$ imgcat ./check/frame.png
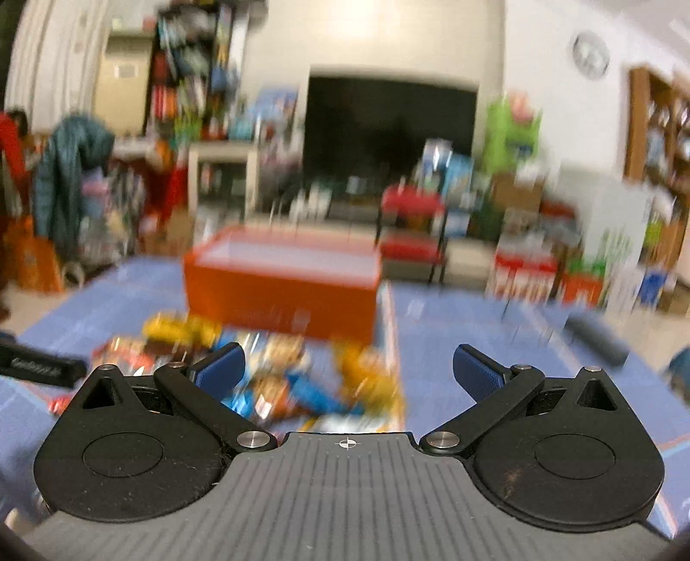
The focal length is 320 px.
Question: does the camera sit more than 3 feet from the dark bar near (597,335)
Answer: No

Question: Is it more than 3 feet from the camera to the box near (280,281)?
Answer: No

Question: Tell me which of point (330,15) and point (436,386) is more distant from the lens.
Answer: Point (330,15)

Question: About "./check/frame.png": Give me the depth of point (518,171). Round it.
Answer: 5 feet

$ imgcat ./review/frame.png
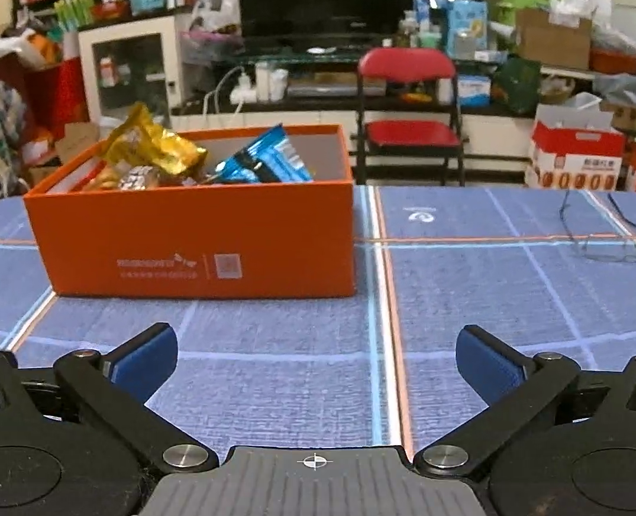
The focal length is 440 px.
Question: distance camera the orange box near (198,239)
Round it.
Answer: 1 foot

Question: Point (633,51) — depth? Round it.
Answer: 4 feet

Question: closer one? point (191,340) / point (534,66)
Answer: Point (191,340)

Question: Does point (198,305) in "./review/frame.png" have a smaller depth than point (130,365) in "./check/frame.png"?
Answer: No

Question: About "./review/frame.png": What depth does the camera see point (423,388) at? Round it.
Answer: 1 foot

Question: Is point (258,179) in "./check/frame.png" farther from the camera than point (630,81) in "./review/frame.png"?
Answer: Yes

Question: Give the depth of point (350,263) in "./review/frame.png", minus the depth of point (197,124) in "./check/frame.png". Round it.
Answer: -5 feet

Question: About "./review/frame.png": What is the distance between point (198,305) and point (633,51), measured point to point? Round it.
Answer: 6 feet

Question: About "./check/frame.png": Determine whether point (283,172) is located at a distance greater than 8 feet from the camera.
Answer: No

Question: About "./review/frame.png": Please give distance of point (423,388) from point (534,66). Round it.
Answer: 5 feet

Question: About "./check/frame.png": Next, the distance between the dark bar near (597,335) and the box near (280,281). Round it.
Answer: 2 feet

